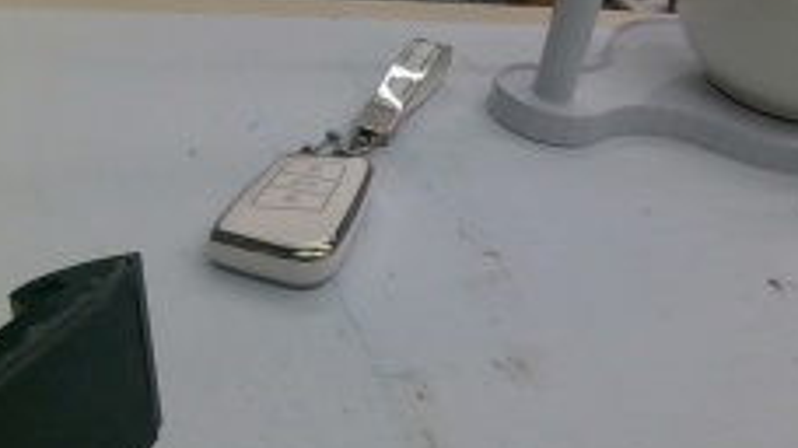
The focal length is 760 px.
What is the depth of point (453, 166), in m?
0.323
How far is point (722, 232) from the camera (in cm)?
32.1
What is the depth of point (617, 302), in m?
0.270
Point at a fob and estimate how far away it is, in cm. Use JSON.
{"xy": [285, 232], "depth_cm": 24.0}
